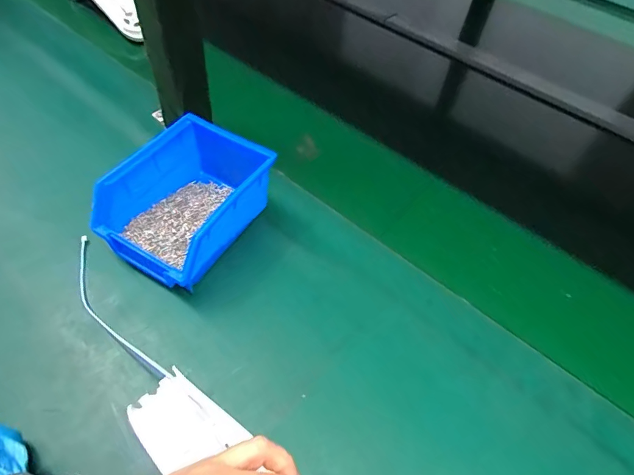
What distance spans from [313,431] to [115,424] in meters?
0.146

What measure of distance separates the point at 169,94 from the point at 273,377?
329 millimetres

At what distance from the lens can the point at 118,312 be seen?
361mm

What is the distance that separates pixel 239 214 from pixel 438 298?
20.0cm

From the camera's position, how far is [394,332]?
14.11 inches

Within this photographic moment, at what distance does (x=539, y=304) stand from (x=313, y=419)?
261 mm

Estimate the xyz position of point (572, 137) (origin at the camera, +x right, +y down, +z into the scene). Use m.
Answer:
(0.637, -0.248, 1.030)

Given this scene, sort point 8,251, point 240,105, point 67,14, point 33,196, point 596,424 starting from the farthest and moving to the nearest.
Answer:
1. point 67,14
2. point 240,105
3. point 33,196
4. point 8,251
5. point 596,424

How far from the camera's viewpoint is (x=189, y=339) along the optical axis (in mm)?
348

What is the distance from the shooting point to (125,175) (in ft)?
1.200

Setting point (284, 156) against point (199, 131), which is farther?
point (284, 156)

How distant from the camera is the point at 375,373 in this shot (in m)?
0.339

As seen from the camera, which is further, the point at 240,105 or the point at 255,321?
the point at 240,105

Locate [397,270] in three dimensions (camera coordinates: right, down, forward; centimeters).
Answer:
(7.6, 3.2, 39.2)

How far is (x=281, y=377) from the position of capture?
0.336 m

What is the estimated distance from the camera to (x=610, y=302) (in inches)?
15.55

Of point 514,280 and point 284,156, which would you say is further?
point 284,156

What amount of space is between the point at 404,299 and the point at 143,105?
0.387 m

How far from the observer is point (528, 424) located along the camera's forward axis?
1.059 ft

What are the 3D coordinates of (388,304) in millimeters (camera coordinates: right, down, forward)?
(65, 60, 372)

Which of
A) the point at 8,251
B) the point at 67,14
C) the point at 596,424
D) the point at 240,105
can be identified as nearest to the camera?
the point at 596,424

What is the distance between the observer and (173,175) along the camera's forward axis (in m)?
0.415

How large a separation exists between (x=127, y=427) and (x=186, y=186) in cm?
23.3
